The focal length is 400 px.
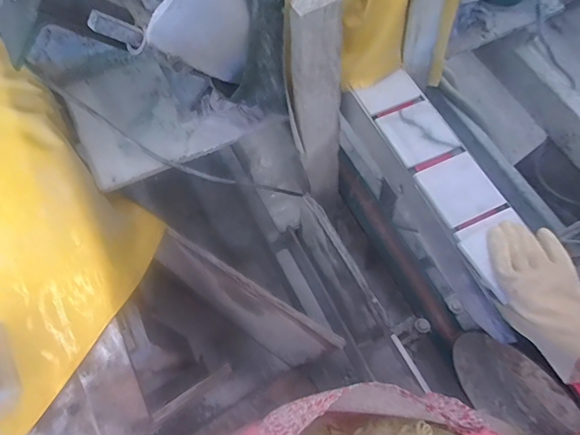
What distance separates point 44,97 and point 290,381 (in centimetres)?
105.8

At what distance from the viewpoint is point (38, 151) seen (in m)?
0.589

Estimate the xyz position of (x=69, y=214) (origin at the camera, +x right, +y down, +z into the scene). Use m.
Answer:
(-0.338, -0.005, 0.563)

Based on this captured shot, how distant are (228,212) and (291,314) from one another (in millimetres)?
736

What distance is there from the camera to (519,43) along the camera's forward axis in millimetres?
1205

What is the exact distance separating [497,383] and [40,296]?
85.1 cm

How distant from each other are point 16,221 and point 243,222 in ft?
2.878

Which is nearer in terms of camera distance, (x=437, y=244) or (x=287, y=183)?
(x=437, y=244)

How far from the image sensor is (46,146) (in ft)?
1.948

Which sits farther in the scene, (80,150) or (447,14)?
(447,14)

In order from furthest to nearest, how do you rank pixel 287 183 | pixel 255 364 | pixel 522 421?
pixel 287 183 > pixel 255 364 > pixel 522 421

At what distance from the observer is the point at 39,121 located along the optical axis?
60.6 cm

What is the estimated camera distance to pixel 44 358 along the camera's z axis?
0.476 metres

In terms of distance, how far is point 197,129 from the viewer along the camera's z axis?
72.8 cm

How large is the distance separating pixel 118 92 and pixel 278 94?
1.078 feet

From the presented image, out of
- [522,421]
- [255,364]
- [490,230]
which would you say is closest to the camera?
[490,230]

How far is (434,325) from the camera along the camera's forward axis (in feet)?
2.973

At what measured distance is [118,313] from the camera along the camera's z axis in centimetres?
53.2

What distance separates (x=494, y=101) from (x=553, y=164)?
0.400 metres

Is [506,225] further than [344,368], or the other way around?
[344,368]

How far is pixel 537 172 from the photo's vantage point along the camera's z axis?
156.2 centimetres

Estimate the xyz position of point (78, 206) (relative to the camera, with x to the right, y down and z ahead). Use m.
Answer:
(-0.330, -0.017, 0.573)

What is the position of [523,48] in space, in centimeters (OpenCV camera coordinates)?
(62.0, -45.9, 121.6)
